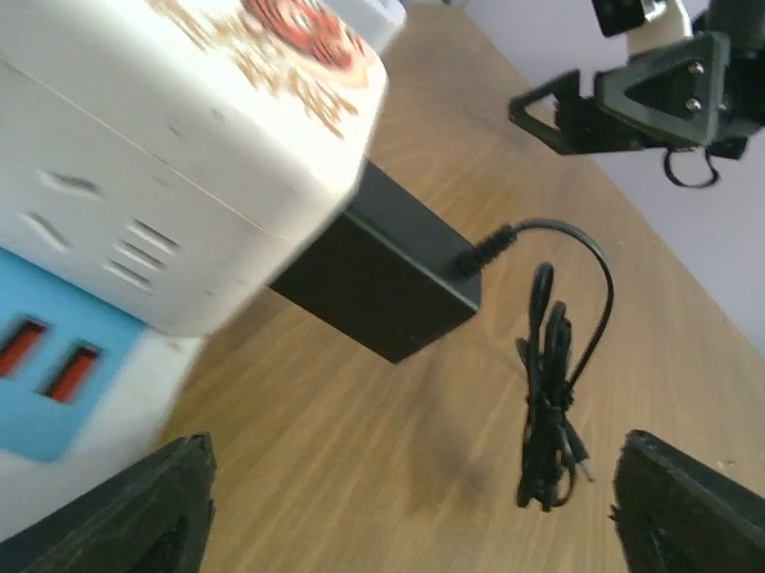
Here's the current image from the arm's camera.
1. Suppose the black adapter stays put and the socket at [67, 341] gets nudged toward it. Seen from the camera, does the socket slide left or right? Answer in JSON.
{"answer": "right"}
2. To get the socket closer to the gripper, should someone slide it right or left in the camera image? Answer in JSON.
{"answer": "right"}
